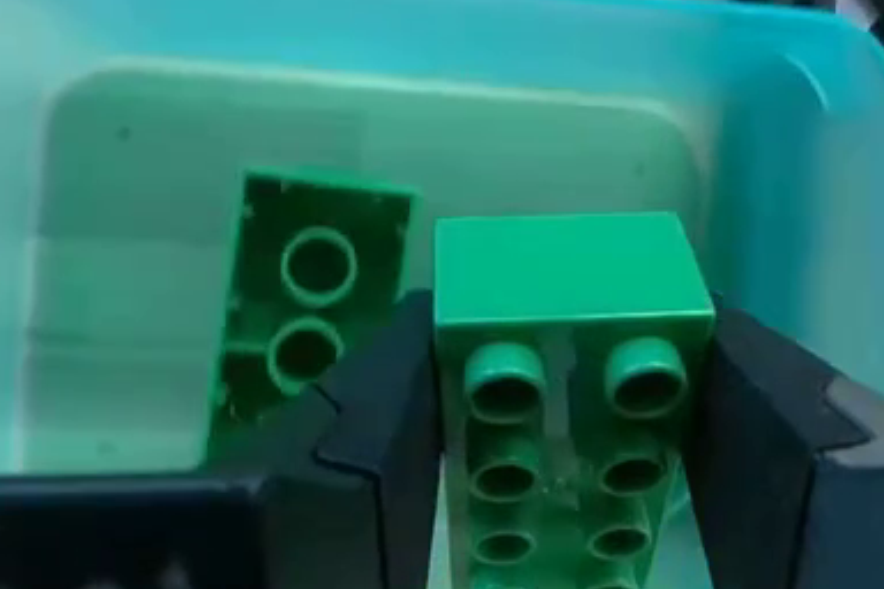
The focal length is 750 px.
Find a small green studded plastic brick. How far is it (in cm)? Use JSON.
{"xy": [569, 378], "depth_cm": 8.9}
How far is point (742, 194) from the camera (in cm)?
20.0
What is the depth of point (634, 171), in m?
0.205
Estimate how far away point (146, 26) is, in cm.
17.2
